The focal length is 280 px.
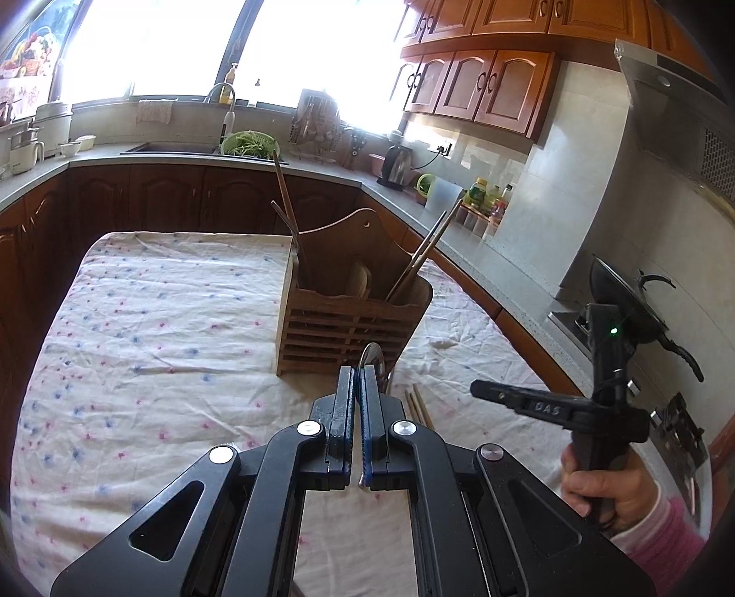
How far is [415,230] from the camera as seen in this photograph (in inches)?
36.50

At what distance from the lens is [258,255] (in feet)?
1.64

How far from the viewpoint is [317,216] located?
1297 mm

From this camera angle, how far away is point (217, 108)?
1.20 meters

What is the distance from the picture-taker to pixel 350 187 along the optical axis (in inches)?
49.95

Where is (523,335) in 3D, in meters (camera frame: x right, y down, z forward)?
(0.387, 0.077, 0.560)

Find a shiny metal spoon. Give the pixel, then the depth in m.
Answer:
(371, 359), 0.130 m

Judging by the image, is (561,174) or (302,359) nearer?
(302,359)

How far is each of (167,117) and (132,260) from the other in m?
1.38

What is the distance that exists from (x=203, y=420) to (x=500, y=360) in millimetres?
477

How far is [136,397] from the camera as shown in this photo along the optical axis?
21.2 cm

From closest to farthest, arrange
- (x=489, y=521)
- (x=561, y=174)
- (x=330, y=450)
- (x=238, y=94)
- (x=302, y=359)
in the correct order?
1. (x=489, y=521)
2. (x=330, y=450)
3. (x=302, y=359)
4. (x=561, y=174)
5. (x=238, y=94)

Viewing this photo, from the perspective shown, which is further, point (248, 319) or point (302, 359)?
point (248, 319)

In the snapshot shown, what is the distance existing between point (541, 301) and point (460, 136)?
47.68 inches

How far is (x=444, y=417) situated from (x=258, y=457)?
312 mm

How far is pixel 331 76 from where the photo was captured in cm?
145.9

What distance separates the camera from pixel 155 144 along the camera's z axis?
3.560ft

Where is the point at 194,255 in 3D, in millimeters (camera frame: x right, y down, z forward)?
(-283, -81, 443)
